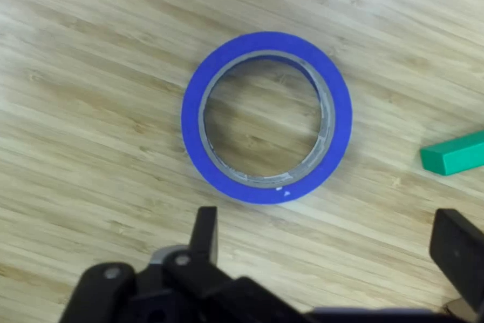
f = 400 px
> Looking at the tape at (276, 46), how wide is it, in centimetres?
My estimate is 10.2 cm.
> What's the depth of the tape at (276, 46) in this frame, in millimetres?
Its depth is about 228 mm.
